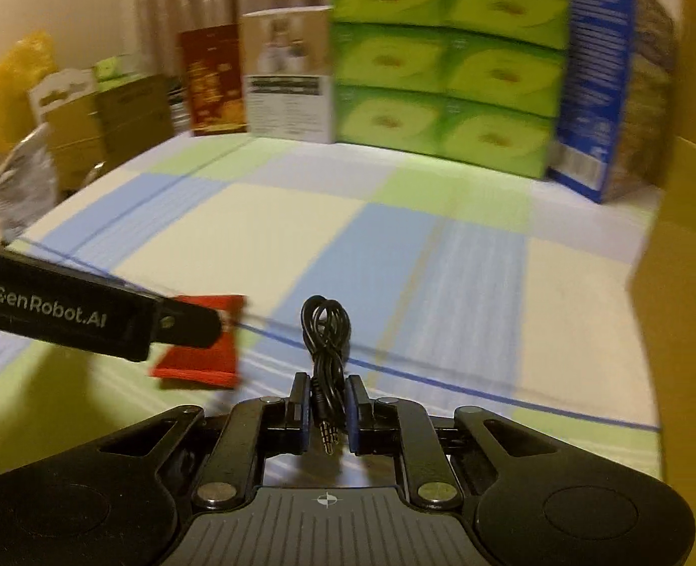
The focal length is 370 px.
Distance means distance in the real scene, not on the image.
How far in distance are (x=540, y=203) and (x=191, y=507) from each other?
0.37 m

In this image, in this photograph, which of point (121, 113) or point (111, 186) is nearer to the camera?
point (111, 186)

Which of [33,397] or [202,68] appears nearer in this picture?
[33,397]

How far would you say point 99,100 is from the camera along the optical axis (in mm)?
758

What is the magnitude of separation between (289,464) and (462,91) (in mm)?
381

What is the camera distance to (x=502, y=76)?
324mm

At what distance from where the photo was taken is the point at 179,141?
47.7 cm

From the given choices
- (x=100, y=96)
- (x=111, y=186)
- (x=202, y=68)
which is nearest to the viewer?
(x=111, y=186)

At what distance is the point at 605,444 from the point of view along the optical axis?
0.457 ft

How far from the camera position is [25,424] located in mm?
134

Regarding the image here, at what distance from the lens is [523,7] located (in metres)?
0.27

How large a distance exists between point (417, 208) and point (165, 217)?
0.721 ft

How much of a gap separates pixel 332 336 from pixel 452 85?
1.093ft

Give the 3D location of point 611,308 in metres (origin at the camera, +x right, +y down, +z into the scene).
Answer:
(0.183, 0.016, 0.215)

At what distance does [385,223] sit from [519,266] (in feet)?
0.35

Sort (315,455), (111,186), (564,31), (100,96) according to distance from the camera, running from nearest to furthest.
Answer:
(315,455), (564,31), (111,186), (100,96)

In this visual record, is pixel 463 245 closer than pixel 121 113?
Yes

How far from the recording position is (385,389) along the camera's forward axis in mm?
172

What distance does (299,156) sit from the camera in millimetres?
410

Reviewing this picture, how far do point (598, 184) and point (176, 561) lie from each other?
44.5 cm

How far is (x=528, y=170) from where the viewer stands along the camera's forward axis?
1.229 ft

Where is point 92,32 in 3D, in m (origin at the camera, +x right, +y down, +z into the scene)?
(-1.100, -1.126, 1.095)

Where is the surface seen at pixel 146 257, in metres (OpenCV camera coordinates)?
(-0.151, -0.020, 0.255)
